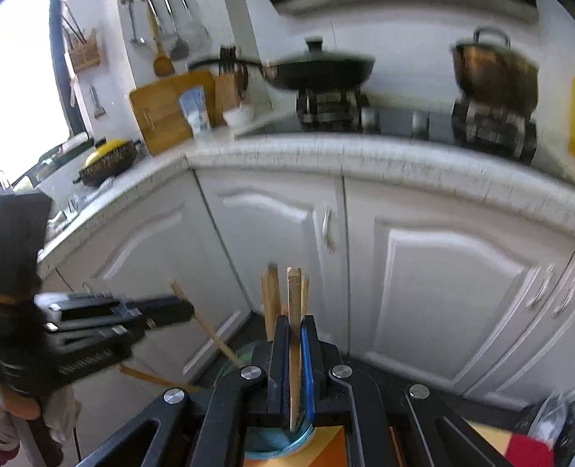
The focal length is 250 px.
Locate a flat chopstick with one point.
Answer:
(295, 297)

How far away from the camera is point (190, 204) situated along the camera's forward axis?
2.262ft

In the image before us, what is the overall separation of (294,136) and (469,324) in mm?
548

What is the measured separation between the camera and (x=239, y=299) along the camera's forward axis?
0.96 meters

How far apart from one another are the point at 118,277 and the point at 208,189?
1.155 ft

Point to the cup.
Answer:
(279, 444)

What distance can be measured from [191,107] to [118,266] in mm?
620

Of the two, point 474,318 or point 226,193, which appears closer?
point 474,318

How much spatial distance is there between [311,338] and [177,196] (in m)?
0.65

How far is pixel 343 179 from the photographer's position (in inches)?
16.55

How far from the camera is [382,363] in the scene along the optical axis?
68.6cm

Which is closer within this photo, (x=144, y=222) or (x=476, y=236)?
(x=476, y=236)

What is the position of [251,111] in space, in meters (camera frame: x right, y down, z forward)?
(-0.125, -0.434, 0.800)

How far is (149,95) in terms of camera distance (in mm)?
703

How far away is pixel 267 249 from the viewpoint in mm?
685

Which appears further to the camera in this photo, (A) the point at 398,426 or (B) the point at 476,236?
(B) the point at 476,236

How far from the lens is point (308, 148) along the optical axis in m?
0.40

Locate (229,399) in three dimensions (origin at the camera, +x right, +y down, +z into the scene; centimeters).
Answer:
(-1.7, 4.8, 5.9)

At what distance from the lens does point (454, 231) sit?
0.34 meters
